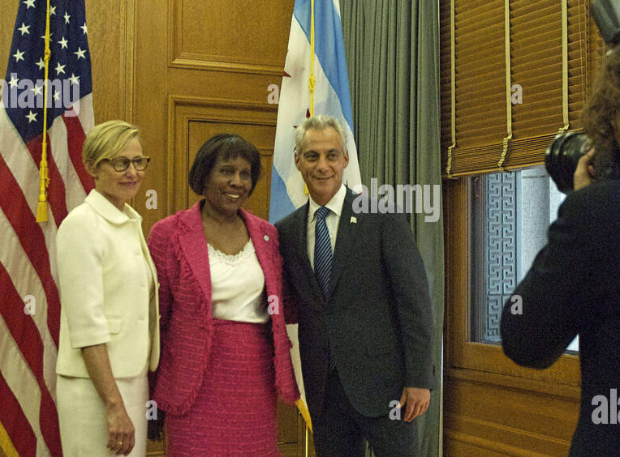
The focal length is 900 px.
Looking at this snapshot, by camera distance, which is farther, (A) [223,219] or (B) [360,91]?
(B) [360,91]

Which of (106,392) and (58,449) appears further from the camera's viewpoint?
(58,449)

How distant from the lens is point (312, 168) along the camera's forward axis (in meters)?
2.82

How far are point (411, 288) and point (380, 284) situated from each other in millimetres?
100

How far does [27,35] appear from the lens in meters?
3.41

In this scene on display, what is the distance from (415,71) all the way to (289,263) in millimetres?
2779

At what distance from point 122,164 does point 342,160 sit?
0.67 m

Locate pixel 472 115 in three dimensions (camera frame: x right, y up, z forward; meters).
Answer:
(0.93, 0.65, 5.06)

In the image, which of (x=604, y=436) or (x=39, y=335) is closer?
(x=604, y=436)

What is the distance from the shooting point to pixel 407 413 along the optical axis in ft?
8.82

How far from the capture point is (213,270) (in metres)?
2.70

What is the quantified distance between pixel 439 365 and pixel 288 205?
149cm

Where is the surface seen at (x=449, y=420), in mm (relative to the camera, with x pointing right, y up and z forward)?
(826, -1142, 5273)

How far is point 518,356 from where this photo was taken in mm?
1188

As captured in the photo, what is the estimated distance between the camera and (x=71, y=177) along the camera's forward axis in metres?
3.33

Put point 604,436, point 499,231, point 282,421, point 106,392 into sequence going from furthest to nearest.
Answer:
1. point 282,421
2. point 499,231
3. point 106,392
4. point 604,436

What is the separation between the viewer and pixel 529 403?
182 inches

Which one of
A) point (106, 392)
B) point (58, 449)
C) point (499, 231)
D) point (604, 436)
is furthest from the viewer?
point (499, 231)

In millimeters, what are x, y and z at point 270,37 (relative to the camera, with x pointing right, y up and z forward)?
(-267, 1317, 6257)

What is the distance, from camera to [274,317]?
108 inches

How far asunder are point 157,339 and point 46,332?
695 millimetres

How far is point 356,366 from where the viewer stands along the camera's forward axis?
2.69 meters

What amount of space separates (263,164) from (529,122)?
7.23 feet
